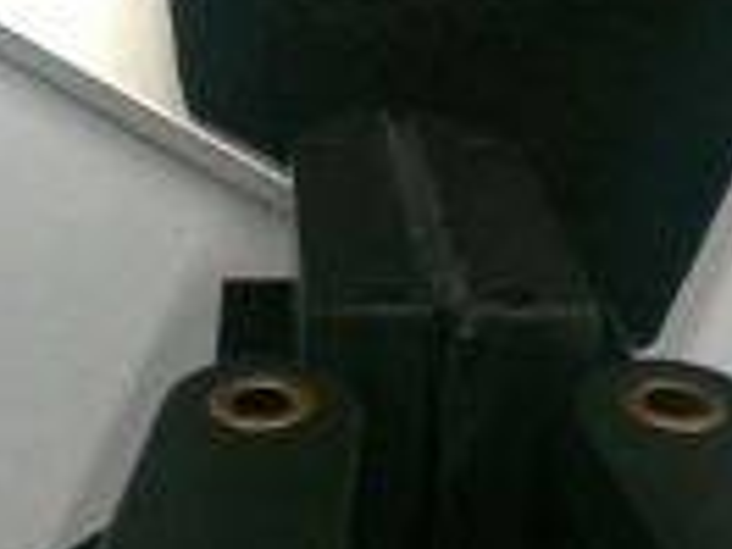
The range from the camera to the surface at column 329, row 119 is 108 millimeters.
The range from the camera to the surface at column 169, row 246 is 112 millimeters.
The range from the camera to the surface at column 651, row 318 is 115 millimeters.
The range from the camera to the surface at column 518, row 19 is 116 millimeters.
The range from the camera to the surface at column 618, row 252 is 115 millimeters.
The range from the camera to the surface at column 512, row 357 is 80 millimeters.
